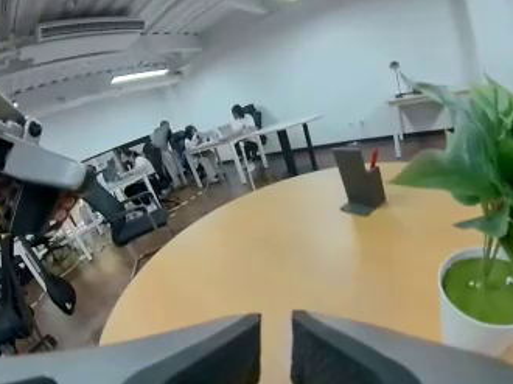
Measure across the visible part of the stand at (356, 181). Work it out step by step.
True span ≈ 9.3 cm
Endpoints: (342, 183), (380, 178)
Span in pixels = √((380 − 342)² + (183 − 178)²) = 38 px
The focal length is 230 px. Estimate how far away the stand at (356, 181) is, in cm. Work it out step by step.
Depth = focal length × true span / span in pixels = 230 × 9.3 / 38 = 56.3 cm
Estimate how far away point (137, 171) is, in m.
3.410
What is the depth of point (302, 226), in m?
0.576
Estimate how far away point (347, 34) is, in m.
3.207
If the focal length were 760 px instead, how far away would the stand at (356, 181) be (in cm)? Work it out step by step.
Depth = focal length × true span / span in pixels = 760 × 9.3 / 38 = 186.0 cm
